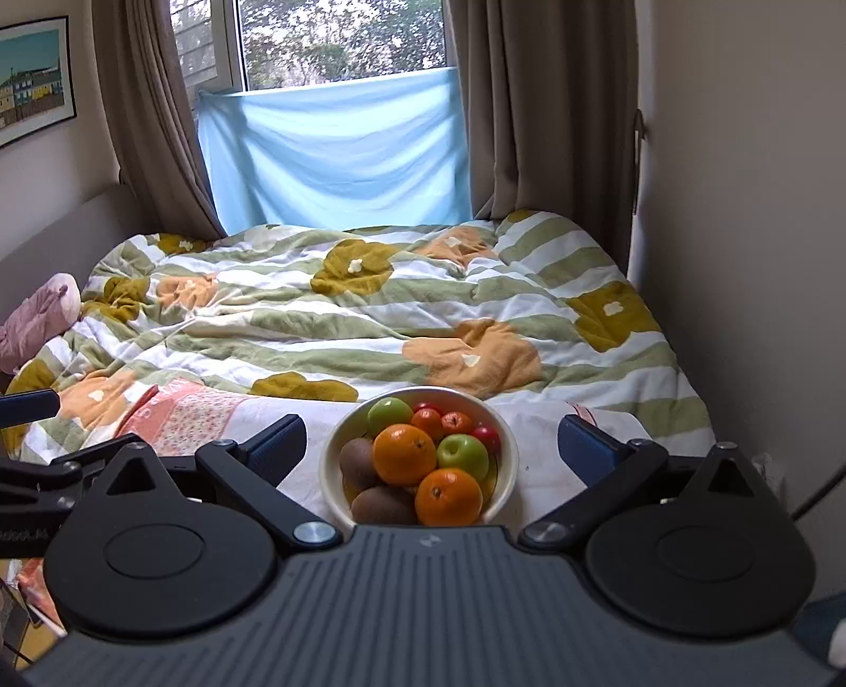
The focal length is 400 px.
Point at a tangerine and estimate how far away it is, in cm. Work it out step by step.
Location: (403, 449)
Edges: (372, 455), (436, 455)
Apparent span = 436 - 372 = 64 px
Real span ≈ 5.9 cm
Depth = focal length × real span / apparent span = 400 × 5.9 / 64 = 36.9 cm
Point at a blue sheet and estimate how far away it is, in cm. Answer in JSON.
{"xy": [365, 151], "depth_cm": 146.5}
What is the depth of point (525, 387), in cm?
74.3
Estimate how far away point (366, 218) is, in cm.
159.7
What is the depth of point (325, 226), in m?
1.620
